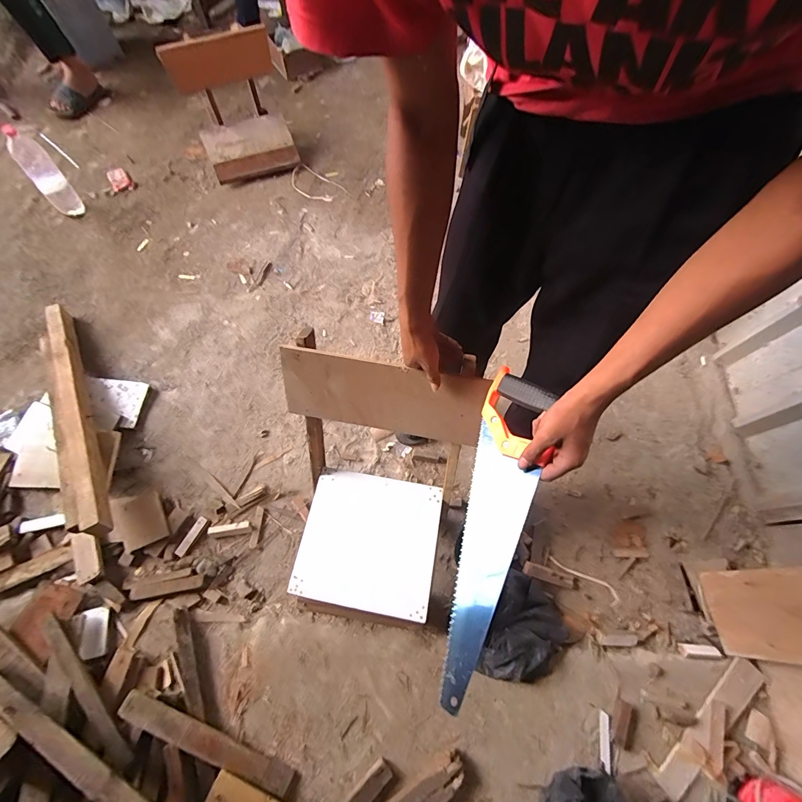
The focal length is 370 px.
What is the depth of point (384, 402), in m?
0.691
